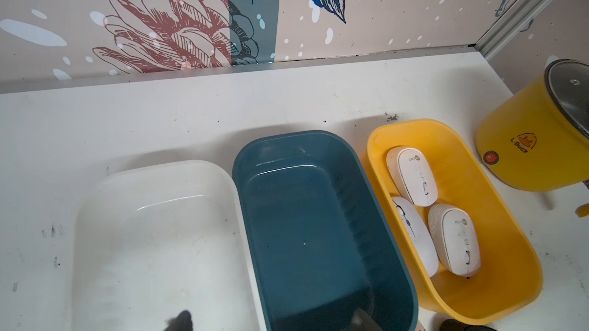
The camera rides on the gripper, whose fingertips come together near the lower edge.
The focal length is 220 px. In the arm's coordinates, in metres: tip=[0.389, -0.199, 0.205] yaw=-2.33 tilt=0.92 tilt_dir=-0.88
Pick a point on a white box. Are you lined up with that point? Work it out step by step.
White box: pixel (160, 240)
Going straight down, the gripper lands at: (245, 312)
Gap right in the image ~ -0.108 m
Gap up in the image ~ 0.075 m
Image right, in the arm's axes = (cos(yaw), sin(yaw)) = (cos(-2.33), sin(-2.33)) = (-0.688, -0.725)
Image up, in the arm's axes = (-sin(yaw), cos(yaw)) = (0.725, -0.688)
Move = gap right * image right + gap up * image up = -0.108 * (-0.688, -0.725) + 0.075 * (0.725, -0.688) = (0.129, 0.027) m
Goal = tip + move = (0.389, -0.199) + (0.129, 0.027) = (0.518, -0.172) m
Length of the move = sqrt(0.129**2 + 0.027**2) = 0.132 m
Lined up (within 0.02 m)? 0.132 >= 0.02, so no
